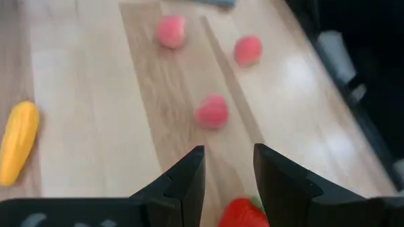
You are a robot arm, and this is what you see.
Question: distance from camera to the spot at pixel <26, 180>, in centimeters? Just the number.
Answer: 16.8

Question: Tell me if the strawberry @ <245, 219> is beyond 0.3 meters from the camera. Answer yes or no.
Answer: no

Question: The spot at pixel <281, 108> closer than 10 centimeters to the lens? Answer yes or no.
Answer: no

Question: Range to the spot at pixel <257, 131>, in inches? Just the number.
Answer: 9.0

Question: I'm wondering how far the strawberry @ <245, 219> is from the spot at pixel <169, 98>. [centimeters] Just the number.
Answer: 12.9

